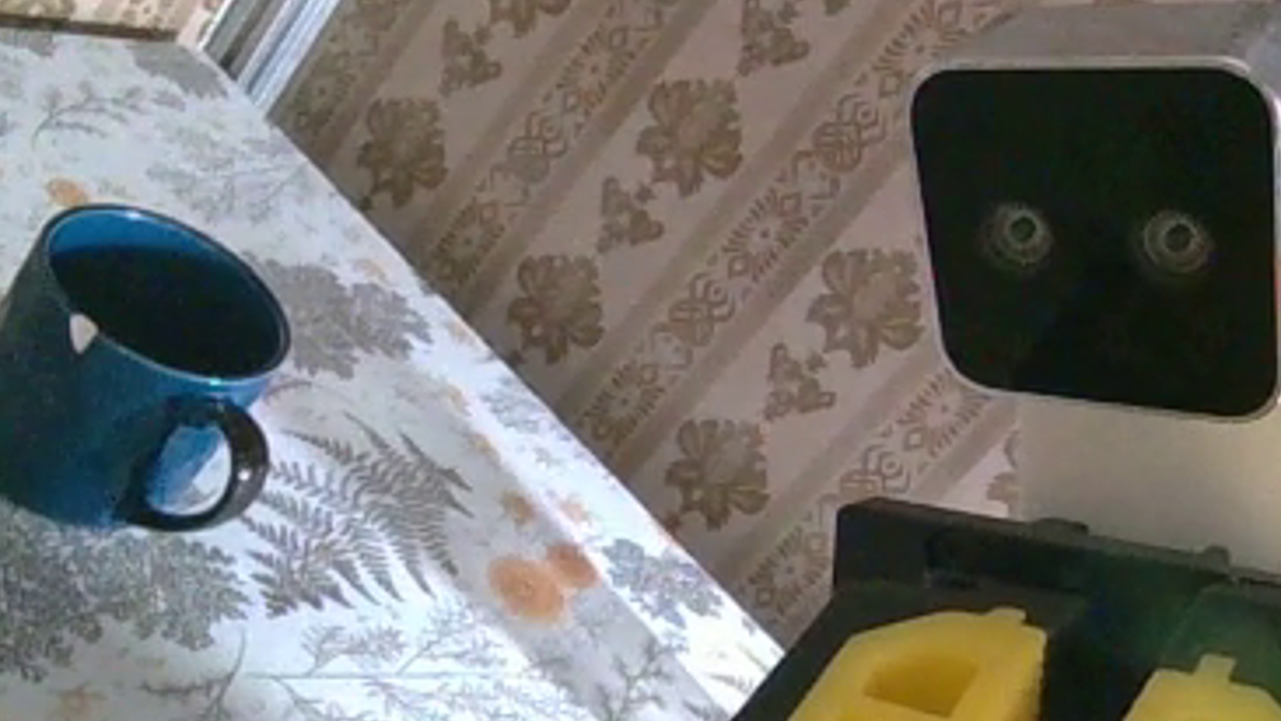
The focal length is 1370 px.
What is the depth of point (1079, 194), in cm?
14.8
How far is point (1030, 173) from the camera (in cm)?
14.9
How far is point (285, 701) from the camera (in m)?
0.490
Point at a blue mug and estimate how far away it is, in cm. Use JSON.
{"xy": [124, 400], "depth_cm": 44.9}
